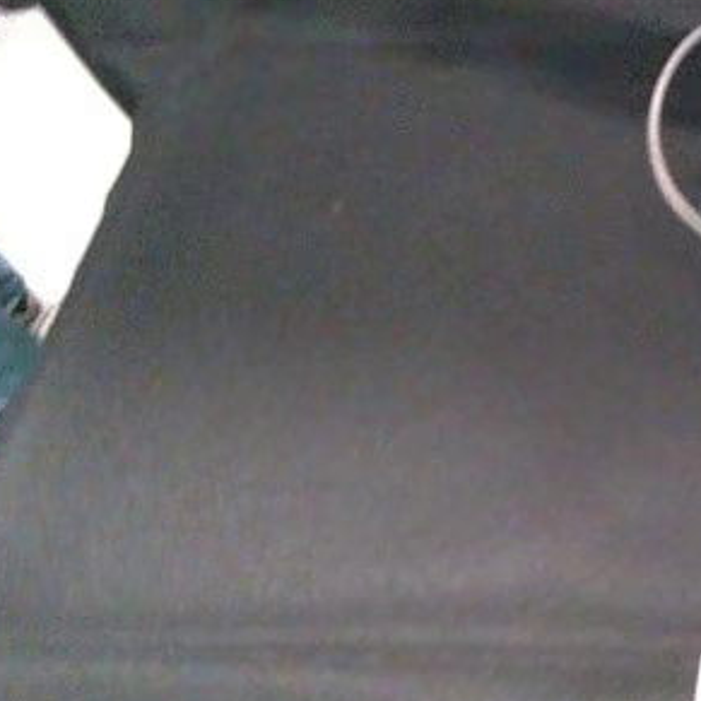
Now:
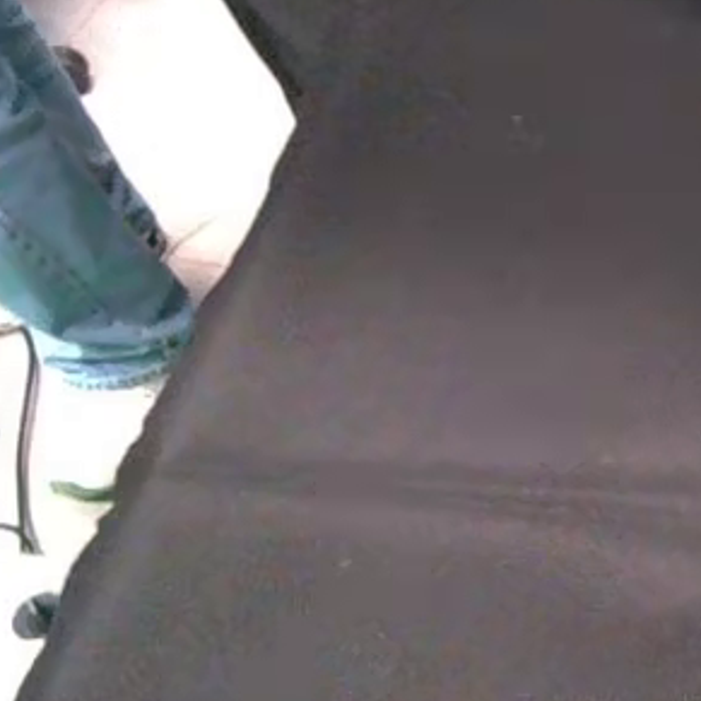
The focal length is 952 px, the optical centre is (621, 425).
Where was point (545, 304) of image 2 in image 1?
[363, 417]
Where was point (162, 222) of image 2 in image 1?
[33, 287]
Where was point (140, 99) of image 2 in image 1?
[6, 156]
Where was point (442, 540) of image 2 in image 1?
out of view
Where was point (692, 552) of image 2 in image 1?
[521, 694]
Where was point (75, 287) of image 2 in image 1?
out of view
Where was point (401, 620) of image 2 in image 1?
out of view
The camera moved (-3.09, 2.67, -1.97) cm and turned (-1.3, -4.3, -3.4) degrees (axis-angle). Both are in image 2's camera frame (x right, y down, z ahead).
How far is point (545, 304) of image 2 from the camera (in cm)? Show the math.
In image 1: (363, 417)
Lens distortion: small
With the camera's turn undone = (363, 417) rotated by (1.3, 4.3, 3.4) degrees = (440, 383)
Parallax in x = 440 - 545 = -105 px
Pixels from centre = 440 - 621 = -181 px
Depth = (focal length × move right - pixels from centre × move ahead) / parallax = (952 × (-3.09) - (-181) × (-1.97)) / (-105) = (-2941.68 - 356.57) / (-105) = -3298.25 / (-105) = 31.4 cm
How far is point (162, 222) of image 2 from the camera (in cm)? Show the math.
In image 1: (33, 287)
Lens distortion: too large to triangulate
Depth ≈ 129.2 cm
